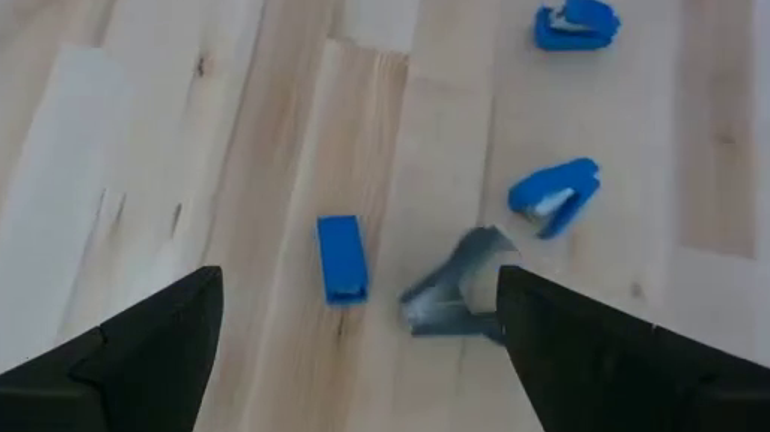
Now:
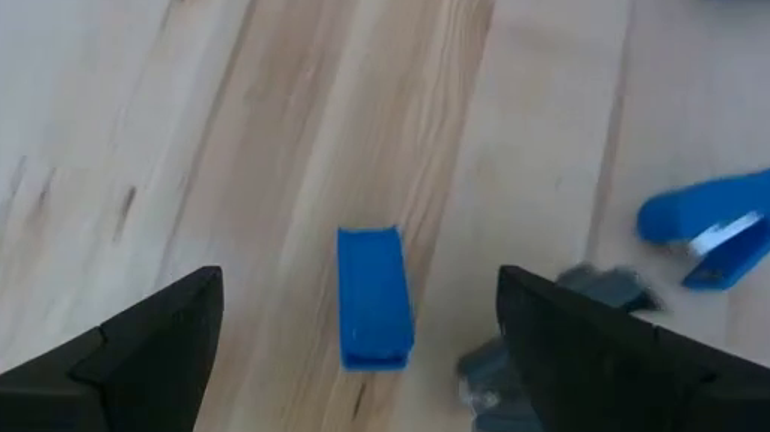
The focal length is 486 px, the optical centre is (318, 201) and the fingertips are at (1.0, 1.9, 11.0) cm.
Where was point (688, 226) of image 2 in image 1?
[532, 199]
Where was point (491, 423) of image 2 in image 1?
[422, 329]
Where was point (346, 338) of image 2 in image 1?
[328, 287]
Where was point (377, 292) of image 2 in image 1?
[345, 253]
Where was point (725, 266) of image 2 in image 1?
[556, 222]
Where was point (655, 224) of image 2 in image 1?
[516, 199]
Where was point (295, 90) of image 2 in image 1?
[282, 131]
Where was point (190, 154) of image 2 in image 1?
[216, 178]
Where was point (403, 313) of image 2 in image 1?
[362, 269]
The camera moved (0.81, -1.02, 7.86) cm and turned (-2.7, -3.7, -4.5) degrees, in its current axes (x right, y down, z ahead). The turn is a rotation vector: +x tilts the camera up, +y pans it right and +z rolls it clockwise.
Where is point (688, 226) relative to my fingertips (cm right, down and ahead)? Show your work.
In image 1: (532, 199)
Lens distortion: small
With the camera's turn undone = (532, 199) rotated by (2.7, 3.7, 4.5) degrees = (571, 194)
Shift in x = 571 - 688 = -117 px
Pixels from centre = 571 - 318 = 253 px
Depth = (focal length * move right - pixels from centre * move ahead) / shift = (486 * 0.81 - 253 * 7.86) / (-117) = (393.66 - 1988.58) / (-117) = -1594.92 / (-117) = 13.6 cm
Right of the camera ≈ 10.5 cm
Down from the camera ≈ 0.7 cm
Offset = (right, down, depth) - fingertips = (10.5, 0.7, 13.6) - (1.0, 1.9, 11.0) = (9.5, -1.2, 2.6) cm
Between the fingers? no
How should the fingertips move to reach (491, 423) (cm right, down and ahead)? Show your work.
In image 1: (422, 329)
Lens distortion: small
With the camera's turn undone = (422, 329) rotated by (2.7, 3.7, 4.5) degrees = (444, 316)
Shift in y = 316 - 423 = -107 px
Pixels from centre = 316 - 201 = 115 px
Depth = (focal length * move down - pixels from centre * move ahead) / shift = (486 * (-1.02) - 115 * 7.86) / (-107) = (-495.72 - 903.9) / (-107) = -1399.62 / (-107) = 13.1 cm
Right of the camera = (x - centre x) * depth / focal length = (491 - 318) * 13.1 / 486 = 4.7 cm
Down from the camera = (y - centre y) * depth / focal length = (423 - 201) * 13.1 / 486 = 6.0 cm
Offset = (right, down, depth) - fingertips = (4.7, 6.0, 13.1) - (1.0, 1.9, 11.0) = (3.7, 4.1, 2.1) cm
Between the fingers? no
